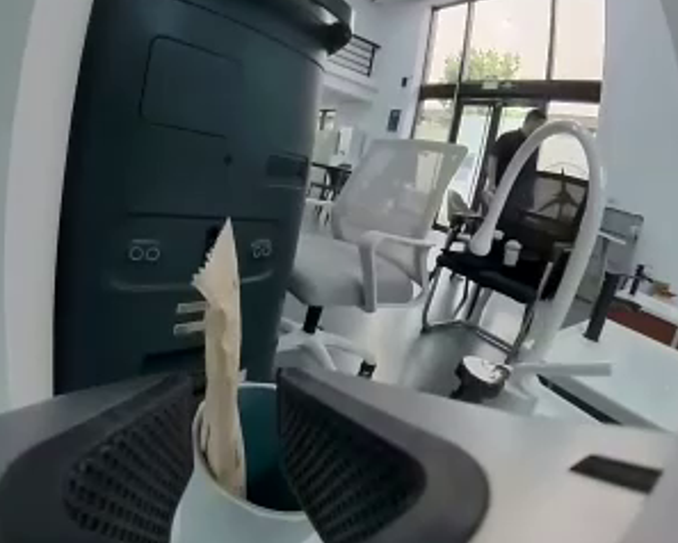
| less depth (the spot at pixel (309, 274) vs the dark cabinet seen at (195, 167)) | the dark cabinet seen at (195, 167) |
| est. distance the spot at pixel (286, 357) to the dark cabinet seen at (195, 167) | 82.7 cm |
| shallower of the spot at pixel (179, 192) and the spot at pixel (430, 128) | the spot at pixel (179, 192) |
